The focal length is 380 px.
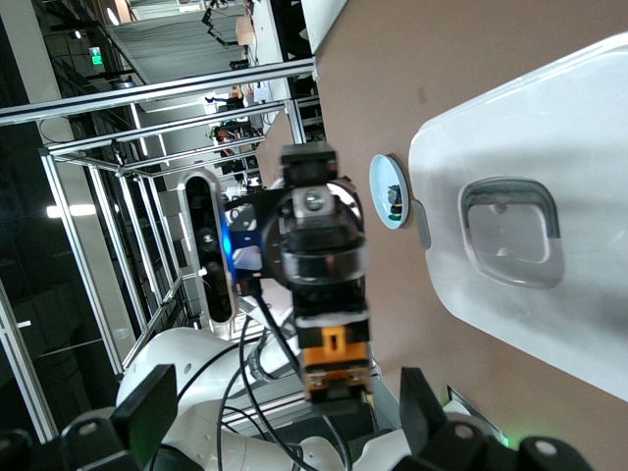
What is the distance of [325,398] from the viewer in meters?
0.247

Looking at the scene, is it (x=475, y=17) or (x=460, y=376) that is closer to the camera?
(x=475, y=17)

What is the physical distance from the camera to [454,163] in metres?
0.383

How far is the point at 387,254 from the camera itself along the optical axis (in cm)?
106.2

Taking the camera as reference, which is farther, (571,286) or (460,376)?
(460,376)

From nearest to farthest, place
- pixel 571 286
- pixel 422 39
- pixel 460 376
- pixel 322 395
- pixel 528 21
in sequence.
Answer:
pixel 322 395 < pixel 571 286 < pixel 528 21 < pixel 422 39 < pixel 460 376

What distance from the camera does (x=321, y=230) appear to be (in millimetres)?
232

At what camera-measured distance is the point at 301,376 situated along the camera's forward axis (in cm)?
25.3

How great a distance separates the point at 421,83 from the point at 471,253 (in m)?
0.409

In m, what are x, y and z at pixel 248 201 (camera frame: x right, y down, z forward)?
(-0.050, -0.026, 0.282)

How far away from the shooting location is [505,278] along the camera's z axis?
34.7 cm

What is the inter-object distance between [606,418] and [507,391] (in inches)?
7.72

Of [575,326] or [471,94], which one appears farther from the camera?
[471,94]

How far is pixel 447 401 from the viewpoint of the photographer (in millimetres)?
901

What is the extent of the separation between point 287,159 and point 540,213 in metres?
0.197

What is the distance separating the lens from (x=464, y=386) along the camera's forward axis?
2.633 feet

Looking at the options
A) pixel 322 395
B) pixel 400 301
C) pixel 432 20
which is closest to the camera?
pixel 322 395

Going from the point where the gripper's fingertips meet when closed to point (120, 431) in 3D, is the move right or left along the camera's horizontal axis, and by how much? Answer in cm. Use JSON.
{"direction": "left", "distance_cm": 4.8}

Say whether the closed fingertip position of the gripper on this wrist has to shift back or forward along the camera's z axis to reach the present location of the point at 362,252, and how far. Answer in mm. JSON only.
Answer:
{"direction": "forward", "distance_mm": 70}

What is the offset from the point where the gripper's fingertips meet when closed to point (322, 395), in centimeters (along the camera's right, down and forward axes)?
(1.5, 4.4, 8.4)

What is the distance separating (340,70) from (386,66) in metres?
0.289

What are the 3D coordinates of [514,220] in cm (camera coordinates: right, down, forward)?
(16.8, -1.4, 31.9)

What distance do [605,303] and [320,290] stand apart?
0.632 ft

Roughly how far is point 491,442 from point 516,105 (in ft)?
0.866

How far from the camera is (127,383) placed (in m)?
0.577

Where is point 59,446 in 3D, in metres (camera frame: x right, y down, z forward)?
(-0.070, 0.058, 0.103)

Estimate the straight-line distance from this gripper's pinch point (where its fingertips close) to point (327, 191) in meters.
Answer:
0.123
